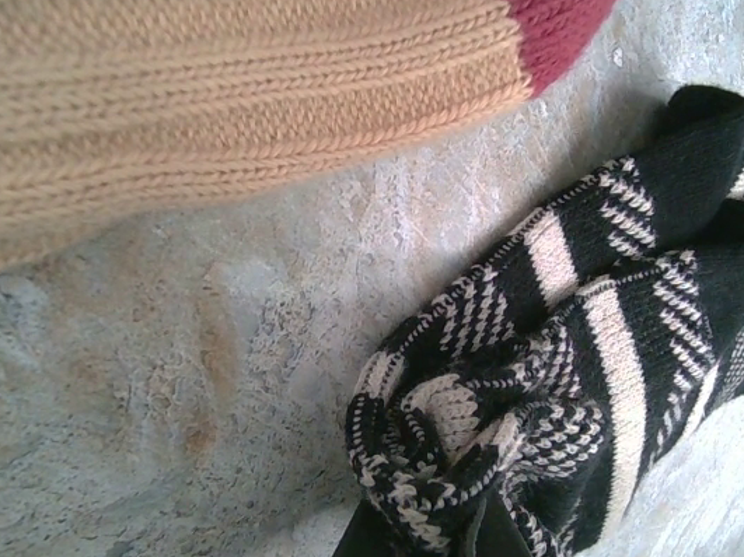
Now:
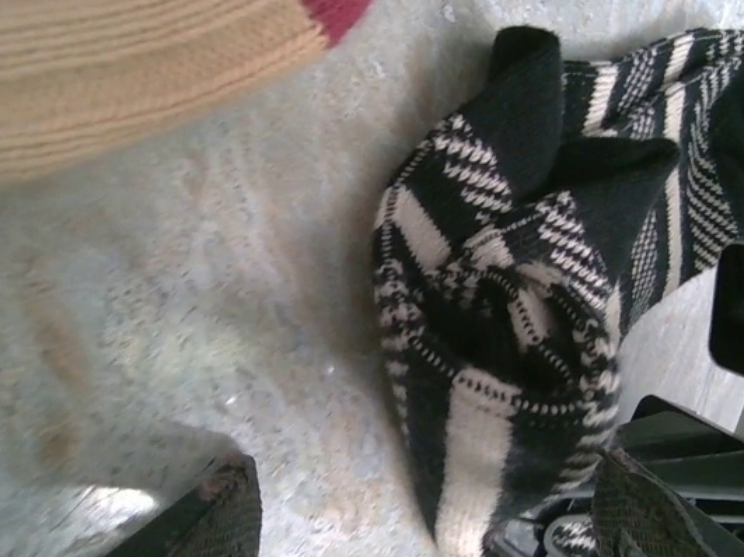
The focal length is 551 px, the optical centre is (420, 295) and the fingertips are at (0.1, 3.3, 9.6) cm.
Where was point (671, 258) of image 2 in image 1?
out of view
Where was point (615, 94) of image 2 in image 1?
out of view
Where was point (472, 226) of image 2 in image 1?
[601, 271]
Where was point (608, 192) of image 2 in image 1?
[735, 258]
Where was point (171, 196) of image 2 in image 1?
[337, 216]
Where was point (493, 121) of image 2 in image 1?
[664, 172]
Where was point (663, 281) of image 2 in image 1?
out of view
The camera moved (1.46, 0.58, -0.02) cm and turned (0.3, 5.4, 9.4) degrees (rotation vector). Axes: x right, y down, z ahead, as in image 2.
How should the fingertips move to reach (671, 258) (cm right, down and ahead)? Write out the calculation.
In image 1: out of view, so can't triangulate
Depth ≈ 19.6 cm
Right of the camera = (x - centre x) · depth / focal length = (671 - 420) · 19.6 / 551 = 8.9 cm
Down from the camera = (y - centre y) · depth / focal length = (258 - 295) · 19.6 / 551 = -1.3 cm
From the fingertips = (right, down, depth) - fingertips = (8.9, -1.3, 19.6) - (0.1, 3.3, 9.6) = (8.8, -4.6, 10.0) cm
Would the fingertips close on that exact spot? no
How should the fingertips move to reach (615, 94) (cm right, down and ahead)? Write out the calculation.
In image 1: out of view, so can't triangulate
Depth ≈ 14.9 cm
Right of the camera = (x - centre x) · depth / focal length = (615 - 420) · 14.9 / 551 = 5.3 cm
Down from the camera = (y - centre y) · depth / focal length = (94 - 295) · 14.9 / 551 = -5.4 cm
From the fingertips = (right, down, depth) - fingertips = (5.3, -5.4, 14.9) - (0.1, 3.3, 9.6) = (5.2, -8.7, 5.3) cm
Would the fingertips close on that exact spot? no
